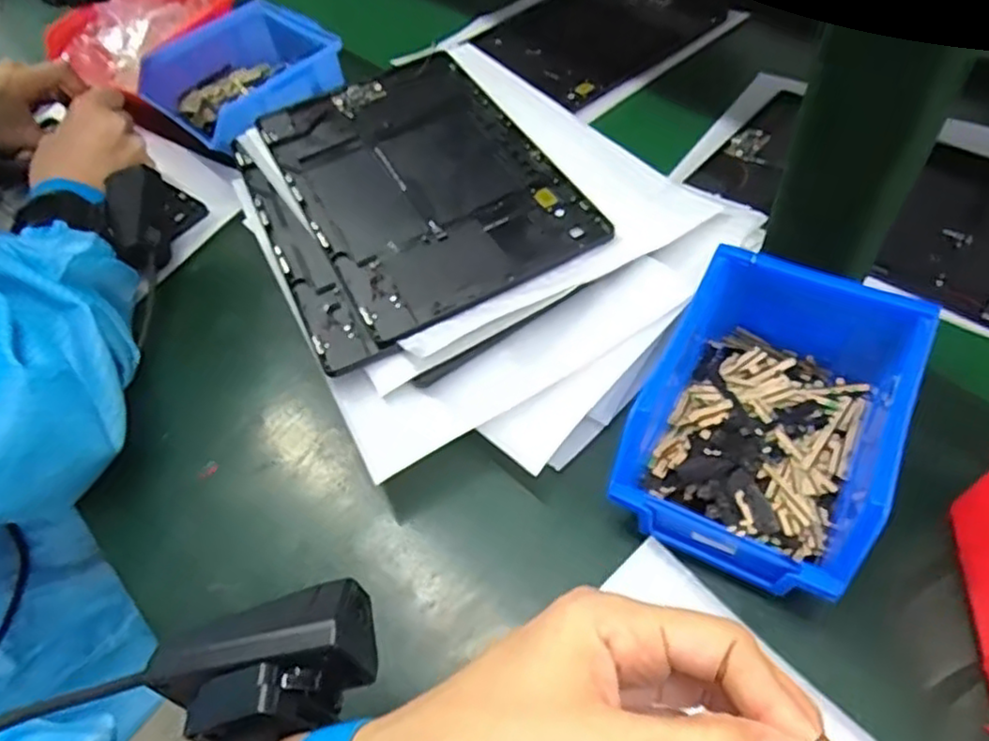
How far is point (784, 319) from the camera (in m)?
0.294
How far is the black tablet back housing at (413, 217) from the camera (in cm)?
44.5
